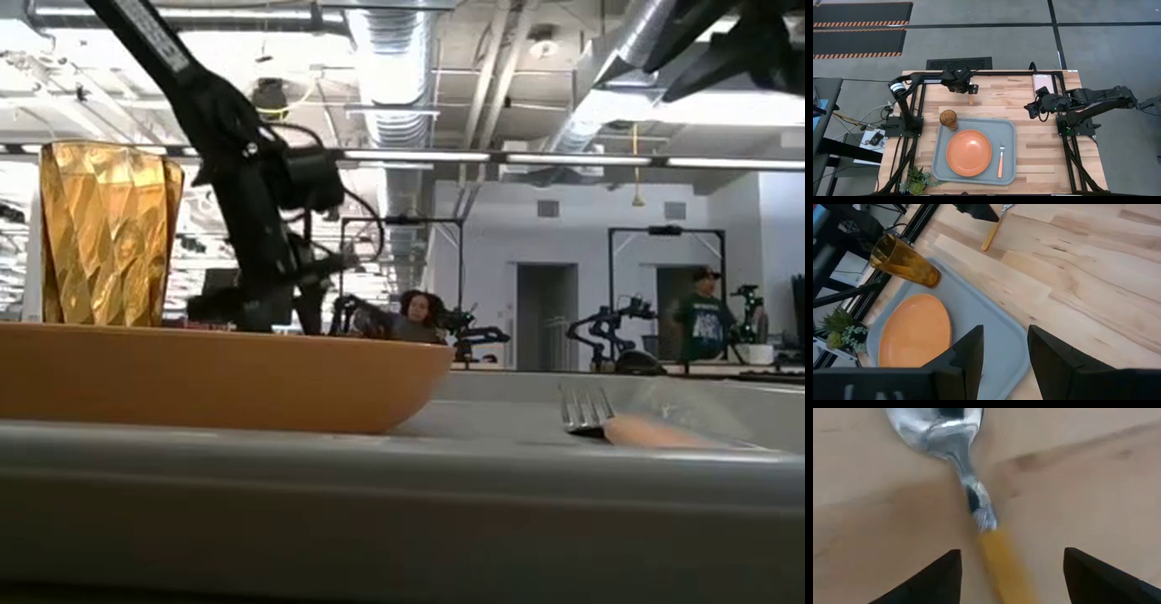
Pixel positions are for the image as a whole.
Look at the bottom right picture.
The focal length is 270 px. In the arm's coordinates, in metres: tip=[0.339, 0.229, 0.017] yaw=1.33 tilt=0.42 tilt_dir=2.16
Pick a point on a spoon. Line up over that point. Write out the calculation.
Spoon: at (961, 471)
Going straight down, the gripper lands at: (998, 552)
Error right in the image ~ -0.018 m
Error up in the image ~ 0.038 m
Image right, in the arm's axes = (cos(yaw), sin(yaw)) = (cos(1.33), sin(1.33)) = (0.238, 0.971)
Image up, in the arm's axes = (-sin(yaw), cos(yaw)) = (-0.971, 0.238)
Move = error right * image right + error up * image up = -0.018 * (0.238, 0.971) + 0.038 * (-0.971, 0.238) = (-0.041, -0.008) m
Goal = tip + move = (0.339, 0.229) + (-0.041, -0.008) = (0.298, 0.221) m
Length of the move = sqrt((-0.041)**2 + (-0.008)**2) = 0.042 m
Lined up before moving (within 0.02 m)? 0.042 >= 0.02, so no
